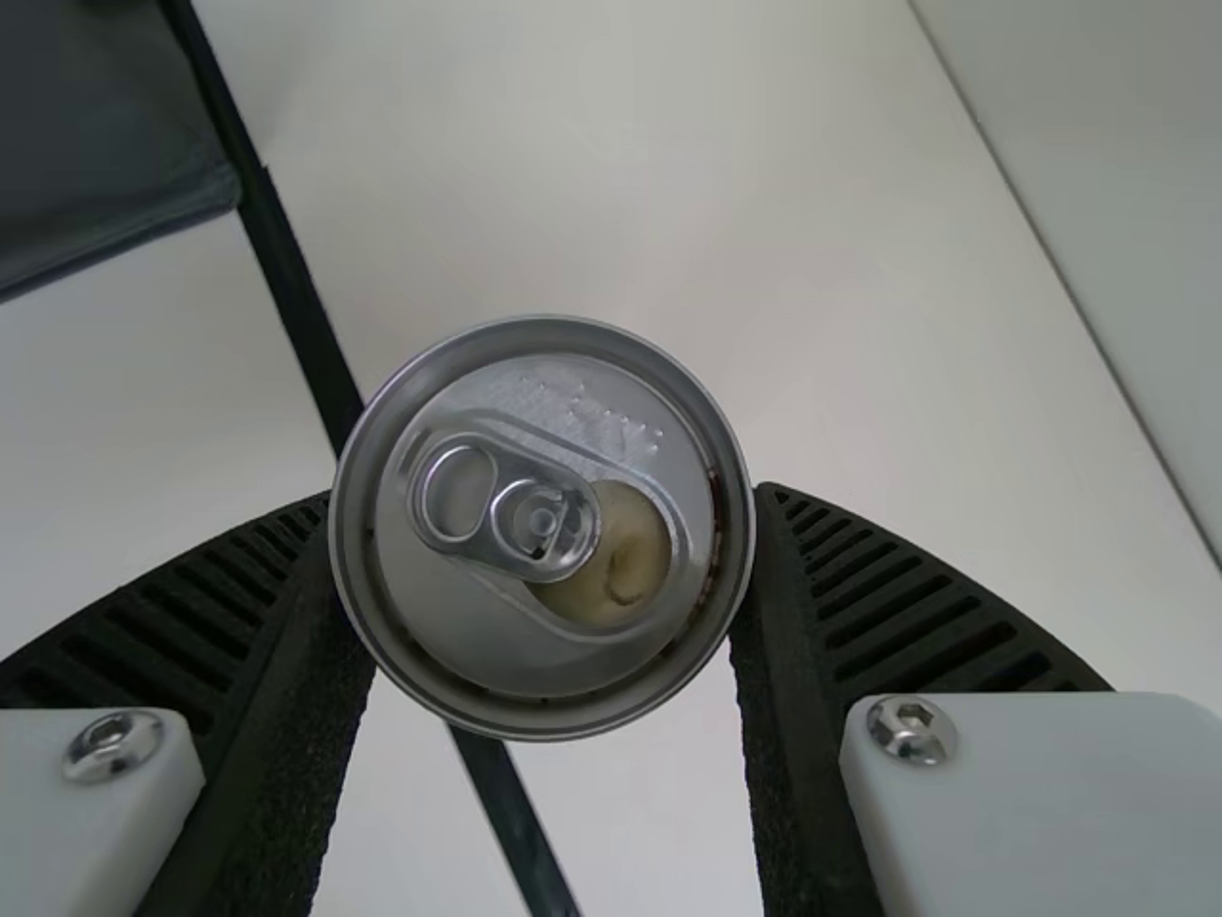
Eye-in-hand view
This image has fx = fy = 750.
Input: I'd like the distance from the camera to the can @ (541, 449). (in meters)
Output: Along the camera's viewing axis, the can @ (541, 449) is 0.097 m out.
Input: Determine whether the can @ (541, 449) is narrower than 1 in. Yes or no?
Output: No
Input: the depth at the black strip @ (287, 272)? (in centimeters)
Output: In this image, the depth of the black strip @ (287, 272) is roughly 31.9 cm.
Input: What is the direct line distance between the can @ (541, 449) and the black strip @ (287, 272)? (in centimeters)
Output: The can @ (541, 449) and the black strip @ (287, 272) are 26.8 cm apart.
